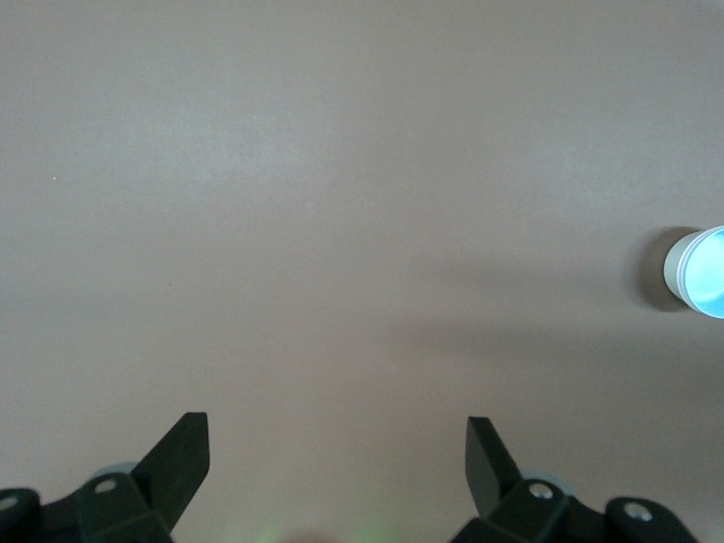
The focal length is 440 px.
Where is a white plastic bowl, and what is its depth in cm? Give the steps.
Position in the image: (695, 260)
Edge pixels: (694, 233), (694, 308)
Apparent span = 308 - 233 = 75 px
Physical span ~ 9.6 cm
Distance = focal length * physical span / apparent span = 440 * 9.6 / 75 = 56.3 cm
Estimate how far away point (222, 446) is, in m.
0.664
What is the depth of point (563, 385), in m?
0.638
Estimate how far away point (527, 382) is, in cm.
63.8
